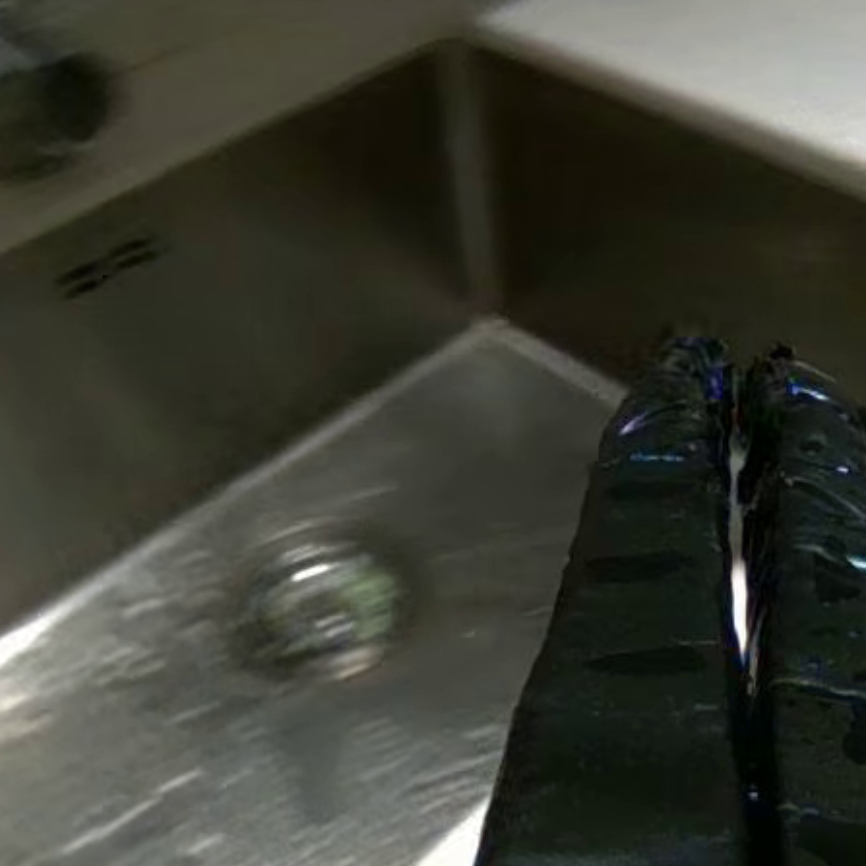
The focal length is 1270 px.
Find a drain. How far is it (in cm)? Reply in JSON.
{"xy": [328, 589], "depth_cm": 71.6}
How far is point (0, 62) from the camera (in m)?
0.540
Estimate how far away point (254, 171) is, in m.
0.680
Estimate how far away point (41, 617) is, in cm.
70.3
